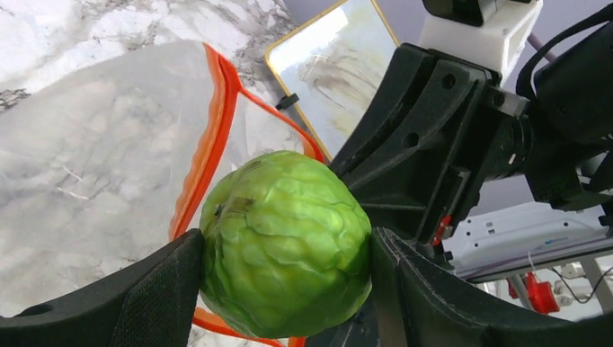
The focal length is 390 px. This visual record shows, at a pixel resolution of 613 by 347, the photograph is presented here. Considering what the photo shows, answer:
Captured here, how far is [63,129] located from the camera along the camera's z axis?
0.351 m

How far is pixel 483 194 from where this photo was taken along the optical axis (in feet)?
2.745

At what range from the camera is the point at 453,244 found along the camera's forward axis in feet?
1.794

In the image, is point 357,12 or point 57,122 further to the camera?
point 357,12

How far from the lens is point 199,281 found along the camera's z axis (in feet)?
0.441

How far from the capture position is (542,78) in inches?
9.10

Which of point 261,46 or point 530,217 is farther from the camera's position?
point 261,46

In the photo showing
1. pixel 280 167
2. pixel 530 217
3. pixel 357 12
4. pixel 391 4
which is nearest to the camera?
pixel 280 167

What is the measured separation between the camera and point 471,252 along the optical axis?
0.537m

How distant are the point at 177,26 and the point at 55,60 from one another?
0.612 ft

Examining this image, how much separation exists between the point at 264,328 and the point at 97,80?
367 mm

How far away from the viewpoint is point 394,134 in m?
0.199

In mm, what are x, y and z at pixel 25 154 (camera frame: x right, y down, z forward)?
(-231, -16, 318)

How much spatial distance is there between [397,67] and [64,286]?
0.296 meters

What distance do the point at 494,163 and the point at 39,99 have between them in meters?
0.369

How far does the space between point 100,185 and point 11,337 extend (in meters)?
0.344

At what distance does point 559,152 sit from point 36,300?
392 mm

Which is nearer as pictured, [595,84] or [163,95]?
[595,84]

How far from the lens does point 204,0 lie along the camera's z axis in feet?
1.918

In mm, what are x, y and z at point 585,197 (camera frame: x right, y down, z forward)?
(202, 17, 279)

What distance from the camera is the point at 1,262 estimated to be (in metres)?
0.278

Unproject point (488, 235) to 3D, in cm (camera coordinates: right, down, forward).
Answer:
(25.2, 8.6, 53.5)

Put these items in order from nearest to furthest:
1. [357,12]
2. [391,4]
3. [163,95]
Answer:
[163,95] < [357,12] < [391,4]
